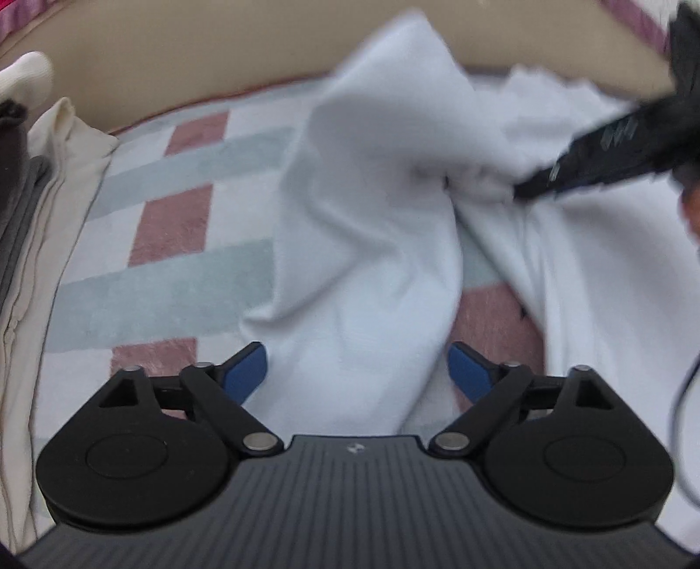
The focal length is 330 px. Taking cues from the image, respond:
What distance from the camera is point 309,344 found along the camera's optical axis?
16.2 cm

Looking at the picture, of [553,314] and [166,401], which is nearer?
[166,401]

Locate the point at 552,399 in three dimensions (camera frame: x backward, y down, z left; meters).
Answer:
(-0.084, 0.036, -0.062)

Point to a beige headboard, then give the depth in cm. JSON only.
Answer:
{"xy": [219, 57], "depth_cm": 28.5}

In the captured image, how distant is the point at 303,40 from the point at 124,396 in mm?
379

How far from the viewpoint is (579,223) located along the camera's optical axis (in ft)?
0.656

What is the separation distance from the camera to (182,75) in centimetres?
28.9

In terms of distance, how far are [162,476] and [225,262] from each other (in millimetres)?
166

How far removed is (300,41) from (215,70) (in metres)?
0.105

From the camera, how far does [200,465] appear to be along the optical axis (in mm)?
53

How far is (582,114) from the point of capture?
28.0 cm

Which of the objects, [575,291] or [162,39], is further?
[162,39]

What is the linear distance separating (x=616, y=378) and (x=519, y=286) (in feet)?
0.292

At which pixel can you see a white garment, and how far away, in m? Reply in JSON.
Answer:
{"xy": [363, 219], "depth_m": 0.183}

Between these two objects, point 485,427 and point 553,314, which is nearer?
point 485,427

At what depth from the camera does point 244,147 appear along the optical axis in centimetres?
26.1

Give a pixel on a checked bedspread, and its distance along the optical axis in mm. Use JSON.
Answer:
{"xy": [175, 219], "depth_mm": 222}

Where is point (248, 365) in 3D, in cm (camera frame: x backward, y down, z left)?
(-12.2, 3.1, 4.2)

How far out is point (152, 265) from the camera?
20.1cm

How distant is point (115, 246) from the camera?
21.4cm
